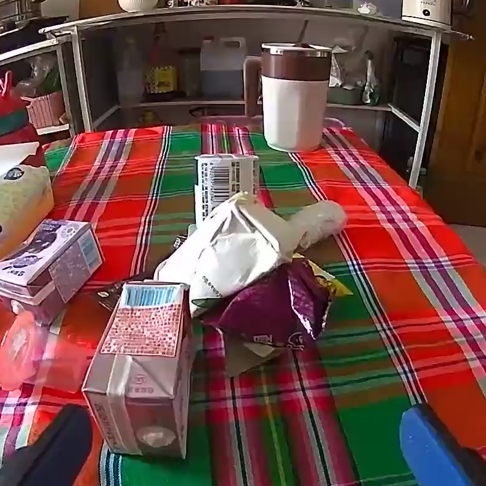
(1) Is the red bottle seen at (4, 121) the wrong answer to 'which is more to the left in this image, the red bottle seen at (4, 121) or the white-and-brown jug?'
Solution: no
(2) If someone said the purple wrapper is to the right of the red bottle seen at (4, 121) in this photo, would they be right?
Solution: yes
